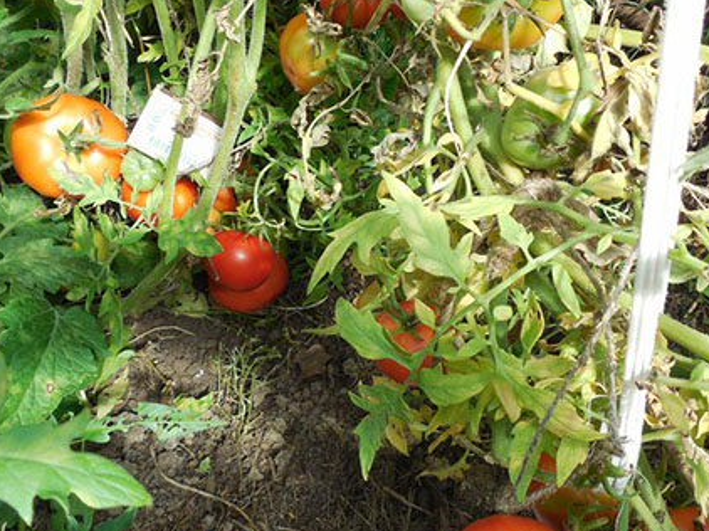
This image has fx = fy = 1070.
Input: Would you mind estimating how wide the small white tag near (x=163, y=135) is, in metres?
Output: 0.043 m.
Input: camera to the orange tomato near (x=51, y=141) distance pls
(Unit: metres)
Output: 0.730 m.
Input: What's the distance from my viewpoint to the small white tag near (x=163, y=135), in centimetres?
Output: 76.1 cm.
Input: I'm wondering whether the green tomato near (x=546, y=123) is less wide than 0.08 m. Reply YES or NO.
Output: YES.
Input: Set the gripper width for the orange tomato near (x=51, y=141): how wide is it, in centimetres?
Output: 8.1 cm.
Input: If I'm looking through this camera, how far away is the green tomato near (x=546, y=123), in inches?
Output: 22.5 in.
